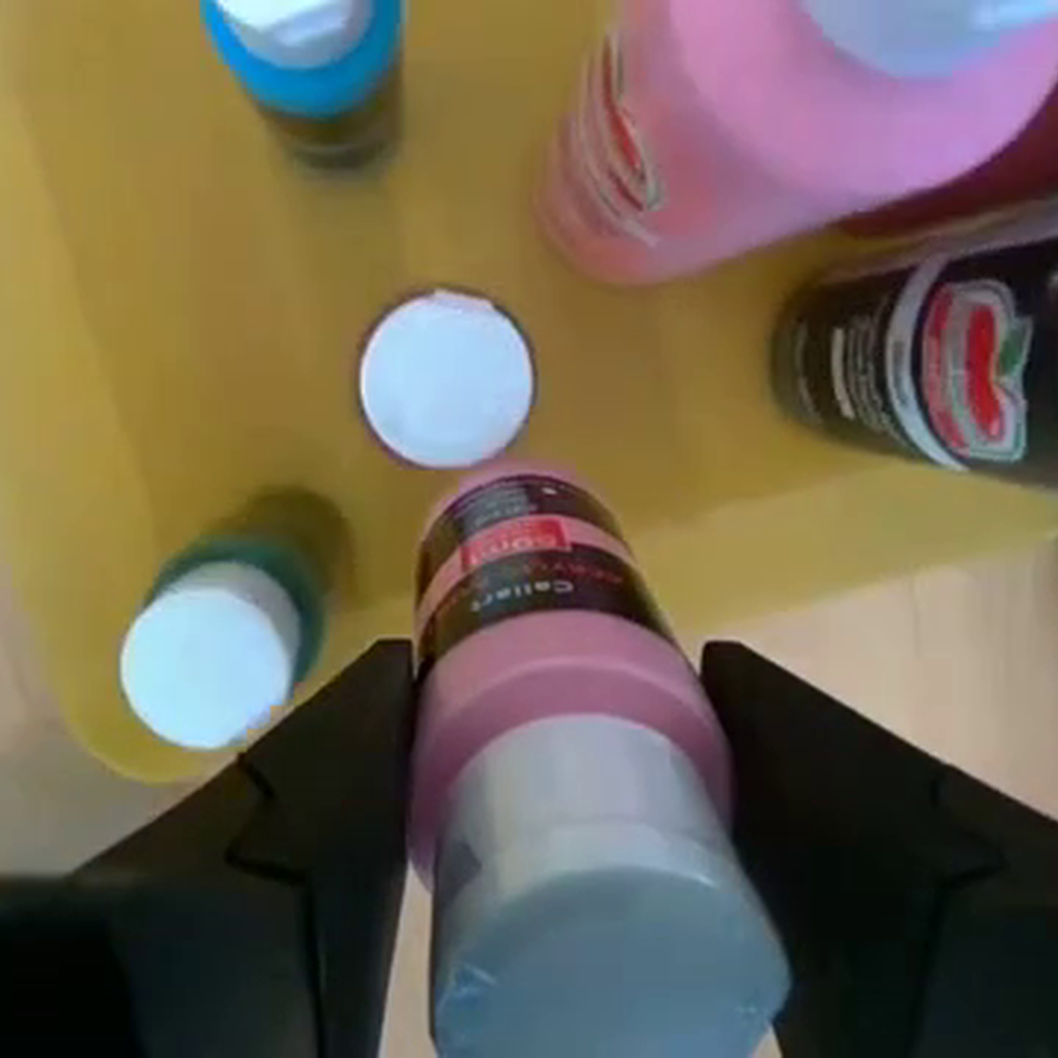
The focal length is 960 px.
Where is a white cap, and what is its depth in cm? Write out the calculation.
Location: (445, 371)
Edge pixels: (446, 292), (446, 468)
Apparent size = 468 − 292 = 176 px
Actual size ≈ 2.7 cm
Depth = focal length × actual size / apparent size = 960 × 2.7 / 176 = 14.7 cm
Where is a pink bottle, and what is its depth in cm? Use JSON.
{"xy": [771, 116], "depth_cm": 10.8}
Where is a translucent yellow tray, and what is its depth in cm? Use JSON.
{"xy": [151, 277], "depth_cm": 23.9}
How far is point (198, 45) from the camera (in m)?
0.23
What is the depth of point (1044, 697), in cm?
27.2
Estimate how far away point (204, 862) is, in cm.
5.9
